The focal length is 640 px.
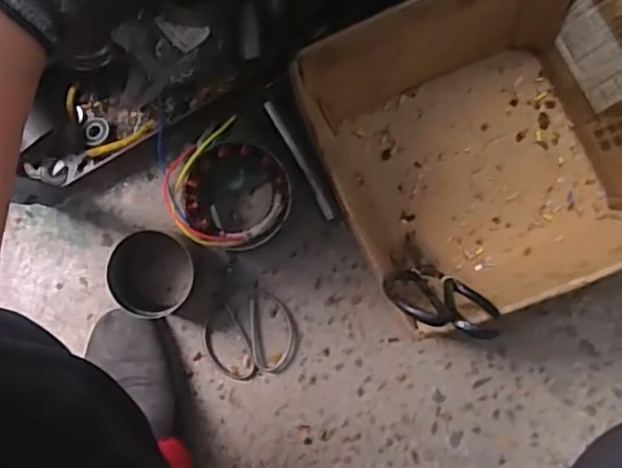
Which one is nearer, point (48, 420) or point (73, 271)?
point (48, 420)

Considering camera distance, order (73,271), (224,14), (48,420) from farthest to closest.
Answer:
1. (73,271)
2. (224,14)
3. (48,420)

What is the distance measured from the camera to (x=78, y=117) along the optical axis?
2.325ft

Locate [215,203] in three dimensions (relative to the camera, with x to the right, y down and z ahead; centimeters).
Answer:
(-11.0, -3.5, 72.6)

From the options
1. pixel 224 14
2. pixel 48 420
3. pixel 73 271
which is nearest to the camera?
pixel 48 420

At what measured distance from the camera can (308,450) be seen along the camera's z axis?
28.77 inches

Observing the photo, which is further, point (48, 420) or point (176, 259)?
point (176, 259)

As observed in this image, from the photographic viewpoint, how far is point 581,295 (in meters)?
0.738

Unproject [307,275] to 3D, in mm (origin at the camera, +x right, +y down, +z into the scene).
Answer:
(-6, 45, 735)

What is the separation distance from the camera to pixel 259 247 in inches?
28.76

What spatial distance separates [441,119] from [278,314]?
283 mm

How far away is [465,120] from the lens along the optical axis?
28.90 inches

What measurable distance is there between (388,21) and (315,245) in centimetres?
25.9

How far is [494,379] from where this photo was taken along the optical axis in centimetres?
74.3

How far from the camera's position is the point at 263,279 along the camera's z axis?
28.71 inches

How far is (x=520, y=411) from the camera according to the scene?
743 mm

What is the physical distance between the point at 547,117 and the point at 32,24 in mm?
645

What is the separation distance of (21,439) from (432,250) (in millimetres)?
512

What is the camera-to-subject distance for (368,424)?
0.733 metres

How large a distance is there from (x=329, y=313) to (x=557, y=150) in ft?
1.007

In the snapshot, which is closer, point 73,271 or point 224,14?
point 224,14

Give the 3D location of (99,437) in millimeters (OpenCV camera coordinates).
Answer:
(-116, 111, 346)

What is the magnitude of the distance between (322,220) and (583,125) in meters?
0.295
